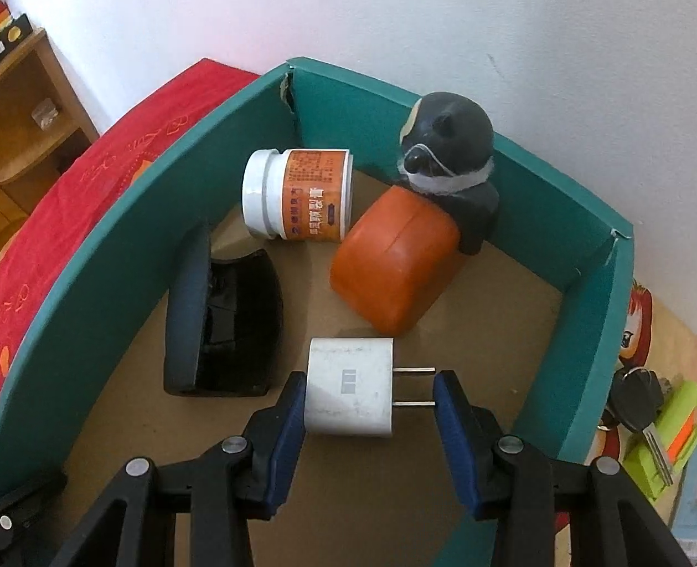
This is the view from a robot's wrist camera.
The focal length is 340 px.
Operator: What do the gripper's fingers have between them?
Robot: The gripper's fingers have a white plug adapter with two metal prongs between them.
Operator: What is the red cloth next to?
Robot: The red cloth is next to the teal-sided box.
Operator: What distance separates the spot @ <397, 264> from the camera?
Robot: 114 mm
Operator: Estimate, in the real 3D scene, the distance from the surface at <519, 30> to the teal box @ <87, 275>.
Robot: 216 mm
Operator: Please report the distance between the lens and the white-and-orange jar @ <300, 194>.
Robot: 132 mm
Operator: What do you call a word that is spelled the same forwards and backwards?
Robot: A word spelled the same forwards and backwards is called a palindrome.
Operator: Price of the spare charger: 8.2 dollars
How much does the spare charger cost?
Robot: The spare charger costs 8.2 dollars.
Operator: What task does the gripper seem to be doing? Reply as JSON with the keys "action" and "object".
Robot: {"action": "picking up or placing", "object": "white plug adapter"}
